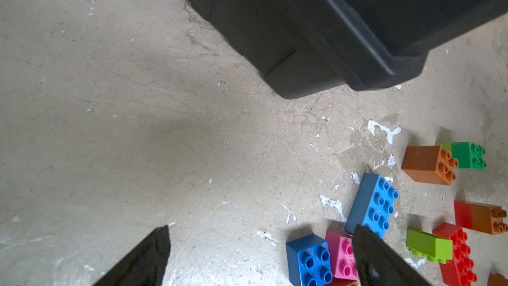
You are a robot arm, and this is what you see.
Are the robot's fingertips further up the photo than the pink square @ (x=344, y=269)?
Yes

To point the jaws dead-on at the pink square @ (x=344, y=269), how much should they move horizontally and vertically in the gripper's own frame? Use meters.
Right by 0.069 meters, down by 0.101 meters

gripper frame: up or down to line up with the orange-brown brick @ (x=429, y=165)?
Down

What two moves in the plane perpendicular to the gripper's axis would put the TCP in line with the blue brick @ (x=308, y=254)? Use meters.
Right by 0.037 meters, down by 0.083 meters

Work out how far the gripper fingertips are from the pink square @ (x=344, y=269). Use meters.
Around 0.131 meters

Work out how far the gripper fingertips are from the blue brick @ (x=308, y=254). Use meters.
Around 0.101 meters

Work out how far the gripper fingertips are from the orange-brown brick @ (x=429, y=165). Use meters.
Around 0.236 meters

